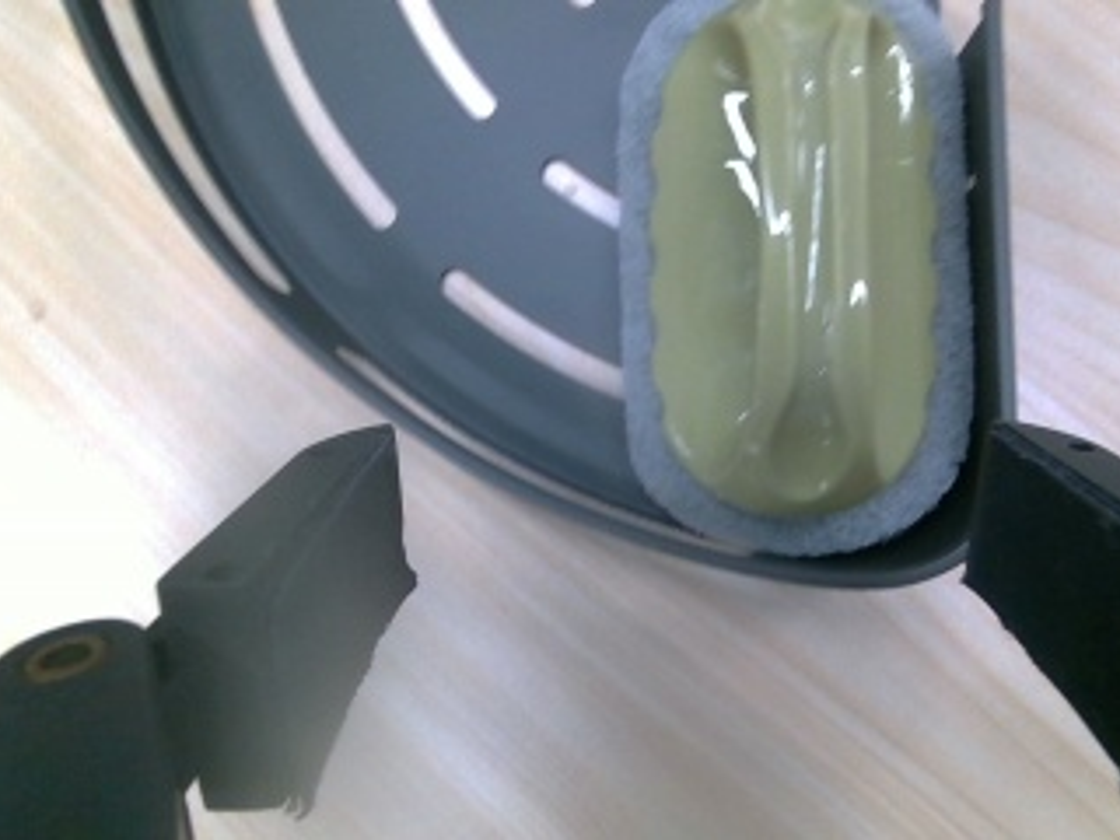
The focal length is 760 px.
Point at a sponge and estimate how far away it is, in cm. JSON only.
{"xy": [803, 481], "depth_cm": 15.6}
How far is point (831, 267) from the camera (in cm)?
14.9
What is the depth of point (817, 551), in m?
0.172
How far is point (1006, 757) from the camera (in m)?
0.195
